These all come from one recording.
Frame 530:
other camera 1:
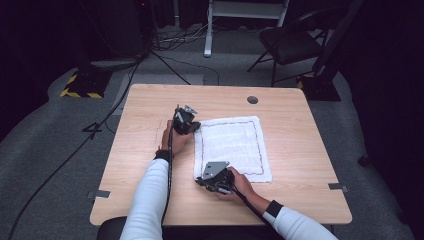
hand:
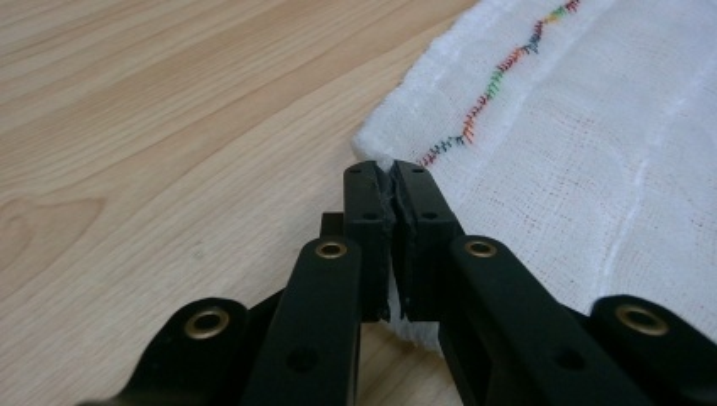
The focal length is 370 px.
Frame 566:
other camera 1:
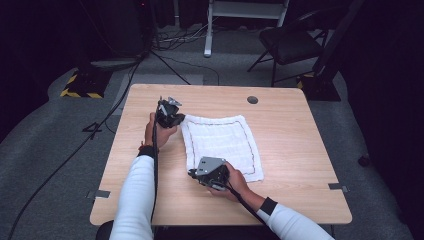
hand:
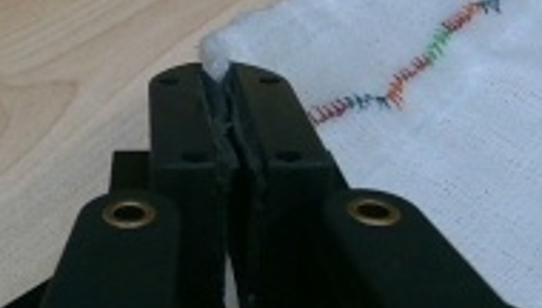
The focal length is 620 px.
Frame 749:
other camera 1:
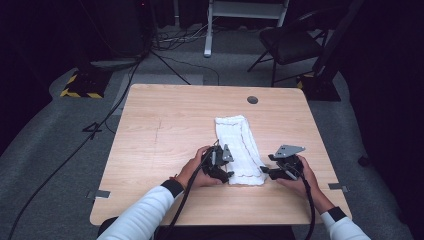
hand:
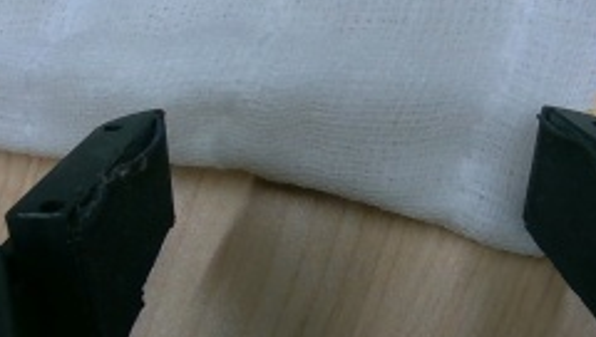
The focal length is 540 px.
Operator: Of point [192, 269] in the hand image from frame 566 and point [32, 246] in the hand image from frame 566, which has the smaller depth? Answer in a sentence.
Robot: The nearer to the camera, of point [192, 269] in the hand image from frame 566 and point [32, 246] in the hand image from frame 566, is point [192, 269] in the hand image from frame 566.
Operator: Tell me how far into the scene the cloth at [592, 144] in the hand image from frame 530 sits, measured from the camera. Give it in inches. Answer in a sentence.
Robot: The distance between the lens and the cloth at [592, 144] in the hand image from frame 530 is 5.1 inches.
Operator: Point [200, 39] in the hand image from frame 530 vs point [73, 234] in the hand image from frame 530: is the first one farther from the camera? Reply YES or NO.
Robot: YES
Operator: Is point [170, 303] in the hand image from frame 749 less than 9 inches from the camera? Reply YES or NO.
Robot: YES
